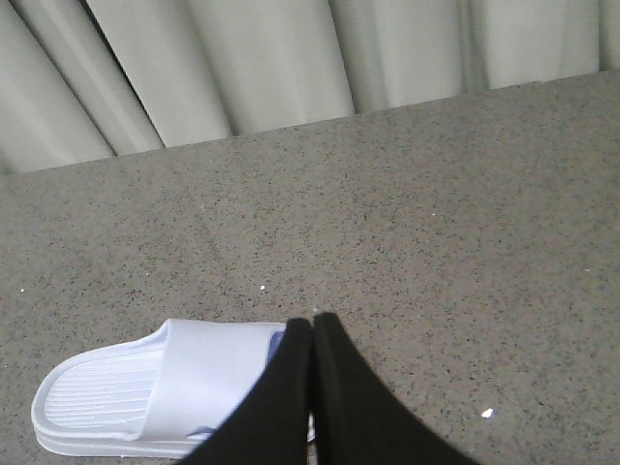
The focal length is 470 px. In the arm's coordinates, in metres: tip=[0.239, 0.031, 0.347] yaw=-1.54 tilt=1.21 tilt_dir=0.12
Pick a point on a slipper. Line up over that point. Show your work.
Slipper: at (167, 370)
Going straight down, the gripper lands: below the image
Offset right in the image ≈ -0.142 m
Offset up in the image ≈ 0.110 m
Image right, in the arm's axes = (cos(yaw), sin(yaw)) = (cos(-1.54), sin(-1.54)) = (0.031, -1.000)
Image up, in the arm's axes = (-sin(yaw), cos(yaw)) = (1.000, 0.031)
Move = offset right · image right + offset up · image up = -0.142 · (0.031, -1.000) + 0.110 · (1.000, 0.031) = (0.106, 0.145) m
Target = tip + move = (0.239, 0.031) + (0.106, 0.145) = (0.345, 0.176) m
Distance to move = √(0.106² + 0.145²) = 0.180 m
Lined up before moving (within 0.02 m)? 0.180 ≥ 0.02, so no
